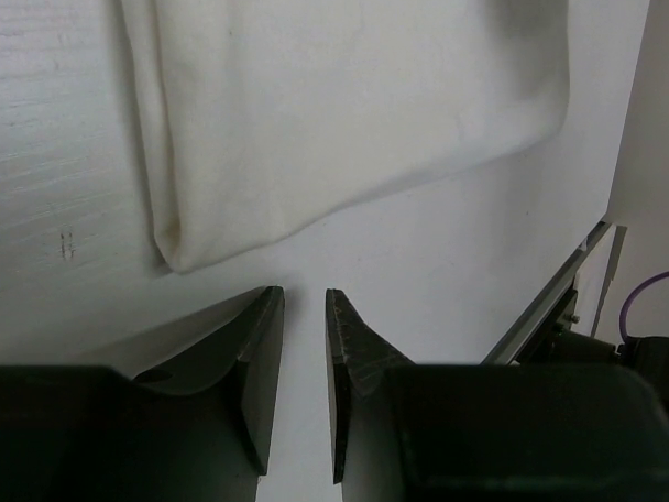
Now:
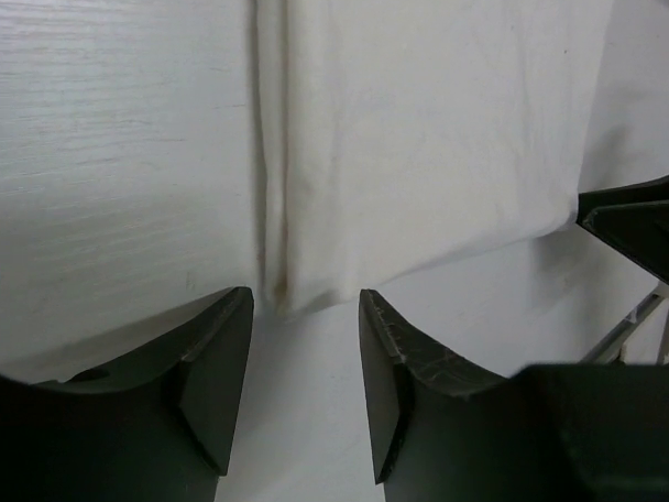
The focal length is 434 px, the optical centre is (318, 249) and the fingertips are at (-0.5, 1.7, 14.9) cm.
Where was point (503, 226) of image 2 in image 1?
[465, 144]
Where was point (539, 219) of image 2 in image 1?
[513, 132]
